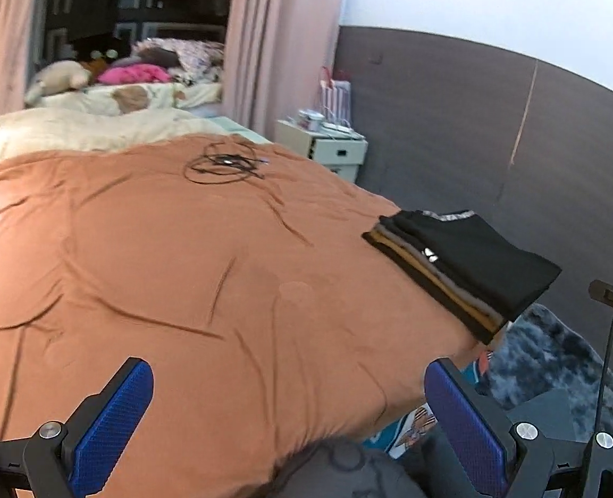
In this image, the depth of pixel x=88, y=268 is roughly 17.1 inches.
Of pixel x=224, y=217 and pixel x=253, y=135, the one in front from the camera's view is pixel x=224, y=217.
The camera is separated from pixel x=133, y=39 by 69.7 inches.
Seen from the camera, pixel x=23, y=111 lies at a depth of 30.9 inches.
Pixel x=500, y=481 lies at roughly 2.1 inches from the camera.
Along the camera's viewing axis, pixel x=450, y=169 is 57.2 inches out.
